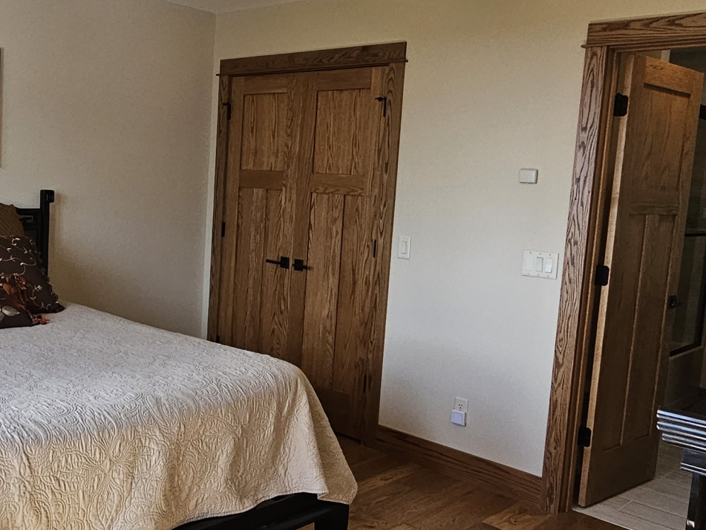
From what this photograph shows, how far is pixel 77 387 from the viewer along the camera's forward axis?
2.22 m

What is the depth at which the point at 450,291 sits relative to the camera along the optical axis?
385cm

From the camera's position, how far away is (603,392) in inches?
143

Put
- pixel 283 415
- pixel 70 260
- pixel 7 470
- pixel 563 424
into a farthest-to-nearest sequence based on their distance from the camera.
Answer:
1. pixel 70 260
2. pixel 563 424
3. pixel 283 415
4. pixel 7 470

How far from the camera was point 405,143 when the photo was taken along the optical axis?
3965 mm

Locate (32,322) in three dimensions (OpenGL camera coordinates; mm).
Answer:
(-1297, -232, -3081)

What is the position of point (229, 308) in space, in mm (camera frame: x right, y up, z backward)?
(-769, -264, -4806)

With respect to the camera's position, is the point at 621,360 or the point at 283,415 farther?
the point at 621,360

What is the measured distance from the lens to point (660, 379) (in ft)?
13.4

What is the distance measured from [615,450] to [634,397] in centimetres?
26

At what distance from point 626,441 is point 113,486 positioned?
2.62m

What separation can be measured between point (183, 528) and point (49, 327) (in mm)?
1143

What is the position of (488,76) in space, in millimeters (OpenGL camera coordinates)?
(583, 845, -3682)

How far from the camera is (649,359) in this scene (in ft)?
13.0

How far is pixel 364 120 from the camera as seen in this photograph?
4.12m

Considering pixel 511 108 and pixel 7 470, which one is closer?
pixel 7 470

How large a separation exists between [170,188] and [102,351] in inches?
84.1

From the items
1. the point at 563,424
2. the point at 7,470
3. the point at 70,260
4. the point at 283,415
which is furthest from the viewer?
the point at 70,260

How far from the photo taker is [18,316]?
303 cm

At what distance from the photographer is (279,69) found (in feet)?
14.6

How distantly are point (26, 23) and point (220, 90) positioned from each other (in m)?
1.26

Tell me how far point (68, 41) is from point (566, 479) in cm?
319
